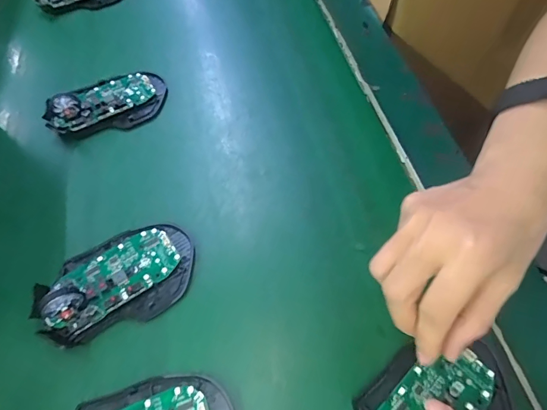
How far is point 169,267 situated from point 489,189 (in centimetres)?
22.3

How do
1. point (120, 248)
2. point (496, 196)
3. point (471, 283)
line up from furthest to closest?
1. point (120, 248)
2. point (496, 196)
3. point (471, 283)

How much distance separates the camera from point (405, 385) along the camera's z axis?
240 millimetres

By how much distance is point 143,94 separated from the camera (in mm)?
386

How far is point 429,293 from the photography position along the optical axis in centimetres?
21.0

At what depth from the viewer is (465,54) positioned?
554mm

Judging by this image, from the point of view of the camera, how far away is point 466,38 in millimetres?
531

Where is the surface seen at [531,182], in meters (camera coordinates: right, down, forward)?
(0.154, -0.014, 0.226)

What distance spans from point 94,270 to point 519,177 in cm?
29.8

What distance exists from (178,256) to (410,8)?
42.1 centimetres

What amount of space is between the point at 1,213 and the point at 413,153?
1.251ft

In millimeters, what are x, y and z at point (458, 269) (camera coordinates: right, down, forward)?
(99, 34, 201)

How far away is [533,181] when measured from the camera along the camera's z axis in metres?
0.226

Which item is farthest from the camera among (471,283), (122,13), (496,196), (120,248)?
(122,13)

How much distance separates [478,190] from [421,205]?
1.31 inches

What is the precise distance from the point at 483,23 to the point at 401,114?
27.1cm

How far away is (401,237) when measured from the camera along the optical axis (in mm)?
229

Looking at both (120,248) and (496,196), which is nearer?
(496,196)

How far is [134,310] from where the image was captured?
27.3 cm

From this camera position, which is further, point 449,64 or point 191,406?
point 449,64

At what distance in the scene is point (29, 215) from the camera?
0.359 metres

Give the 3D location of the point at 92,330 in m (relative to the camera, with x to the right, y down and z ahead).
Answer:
(-0.129, 0.089, 0.268)

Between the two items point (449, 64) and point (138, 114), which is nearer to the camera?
point (138, 114)
